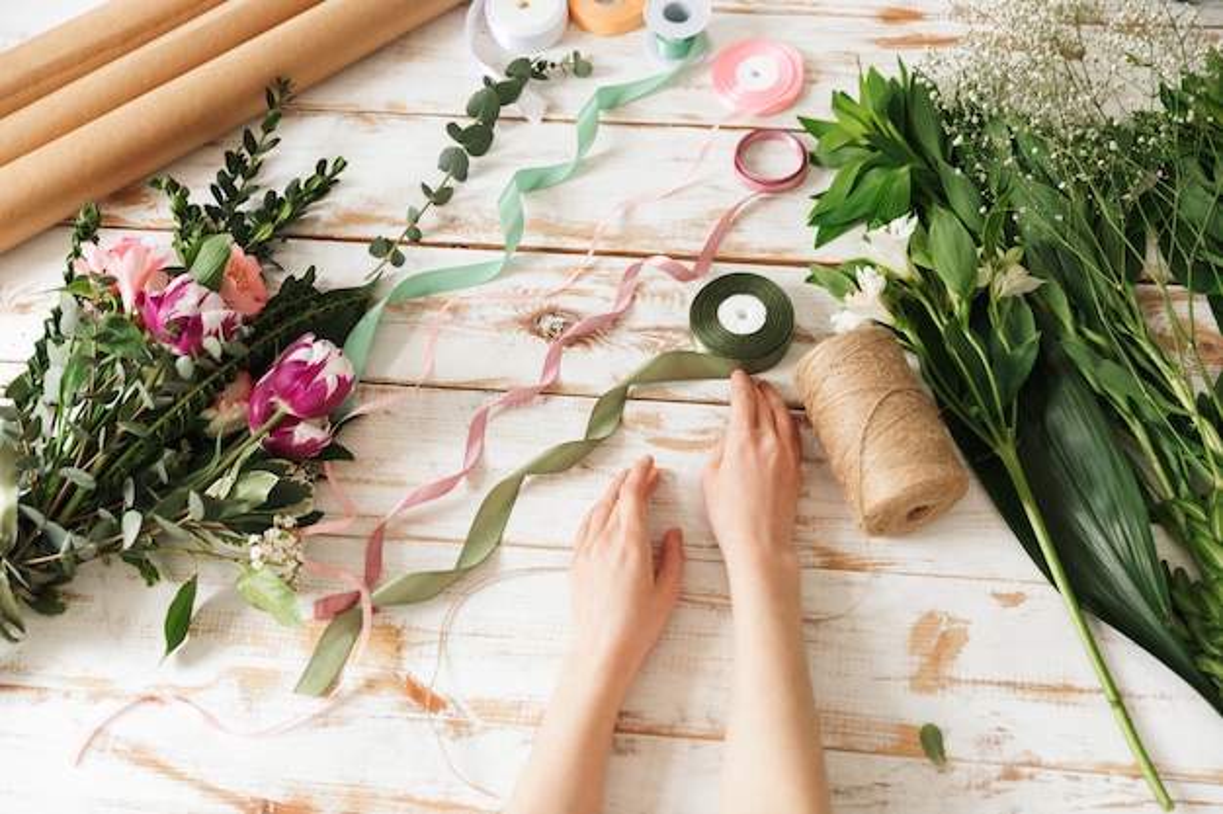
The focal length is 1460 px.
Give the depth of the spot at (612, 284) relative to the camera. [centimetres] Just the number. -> 124
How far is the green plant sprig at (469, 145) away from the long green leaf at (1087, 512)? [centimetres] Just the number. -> 59
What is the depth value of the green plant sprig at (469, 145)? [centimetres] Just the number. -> 127
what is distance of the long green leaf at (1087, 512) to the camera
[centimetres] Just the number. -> 110
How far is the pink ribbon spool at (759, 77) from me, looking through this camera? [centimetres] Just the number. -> 130
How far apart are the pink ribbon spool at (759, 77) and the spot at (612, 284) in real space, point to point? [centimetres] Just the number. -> 24
